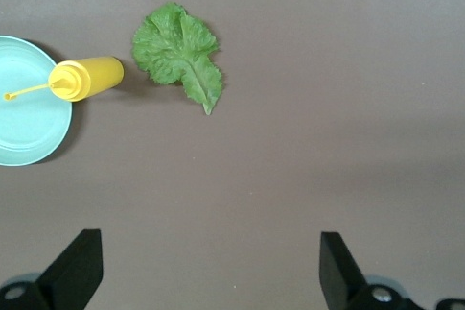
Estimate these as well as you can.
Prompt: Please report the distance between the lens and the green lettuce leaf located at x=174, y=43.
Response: 0.546 m

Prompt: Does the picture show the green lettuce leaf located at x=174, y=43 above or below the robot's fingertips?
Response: above

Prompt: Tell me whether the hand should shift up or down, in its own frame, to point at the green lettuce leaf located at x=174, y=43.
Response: up

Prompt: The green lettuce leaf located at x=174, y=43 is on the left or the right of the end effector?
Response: left

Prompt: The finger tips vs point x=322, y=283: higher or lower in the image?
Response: higher

